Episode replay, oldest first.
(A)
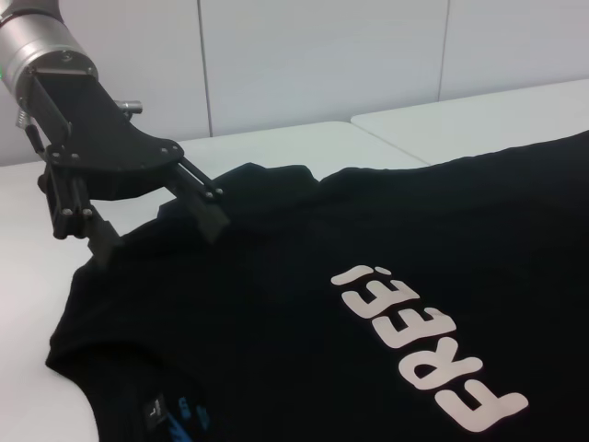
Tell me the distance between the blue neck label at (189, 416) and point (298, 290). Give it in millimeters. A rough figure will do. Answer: Approximately 141 mm
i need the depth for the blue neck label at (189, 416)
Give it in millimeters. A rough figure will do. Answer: Approximately 323 mm
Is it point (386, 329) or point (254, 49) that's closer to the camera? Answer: Point (386, 329)
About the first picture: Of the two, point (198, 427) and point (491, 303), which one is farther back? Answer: Point (491, 303)
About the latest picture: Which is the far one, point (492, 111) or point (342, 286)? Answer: Point (492, 111)
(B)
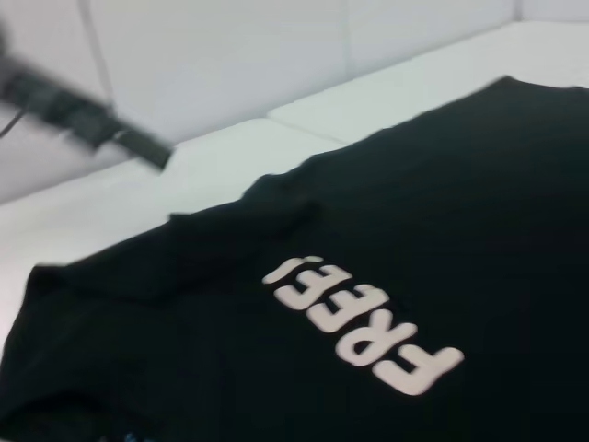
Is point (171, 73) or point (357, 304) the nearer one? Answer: Point (357, 304)
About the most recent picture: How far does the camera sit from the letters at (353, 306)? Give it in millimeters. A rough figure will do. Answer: Approximately 394 mm
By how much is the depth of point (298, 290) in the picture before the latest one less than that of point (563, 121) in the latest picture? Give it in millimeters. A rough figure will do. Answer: 197 mm
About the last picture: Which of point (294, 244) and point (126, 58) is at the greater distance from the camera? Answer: Point (126, 58)
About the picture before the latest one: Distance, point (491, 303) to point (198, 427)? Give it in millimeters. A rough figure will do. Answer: Approximately 229 mm
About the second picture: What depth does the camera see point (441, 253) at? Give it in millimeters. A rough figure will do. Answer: Approximately 437 mm
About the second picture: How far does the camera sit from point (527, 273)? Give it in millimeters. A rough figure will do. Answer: Approximately 396 mm
